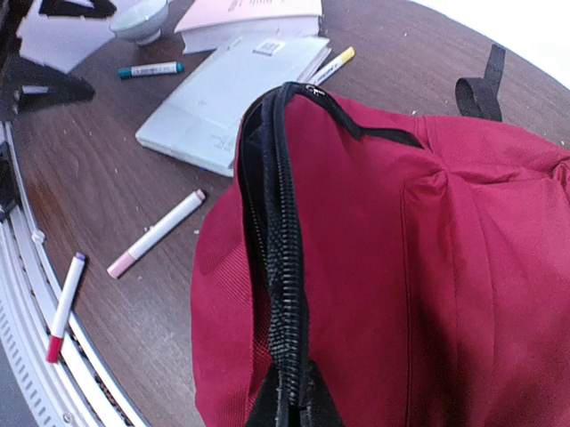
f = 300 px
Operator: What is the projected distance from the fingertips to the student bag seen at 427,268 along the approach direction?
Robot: Around 11.0 centimetres.
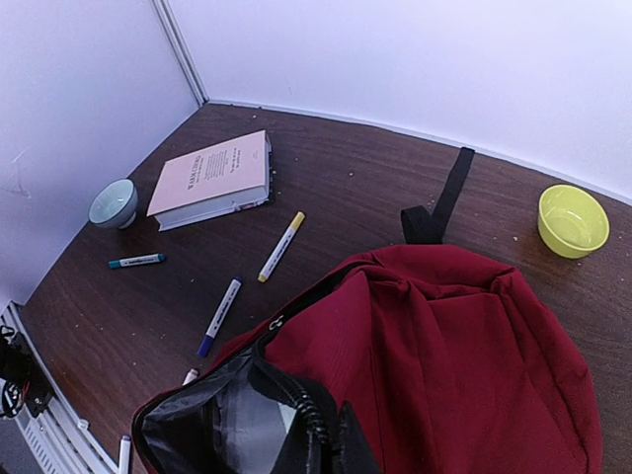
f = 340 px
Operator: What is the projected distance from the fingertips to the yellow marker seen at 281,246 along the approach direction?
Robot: Around 36.7 centimetres.
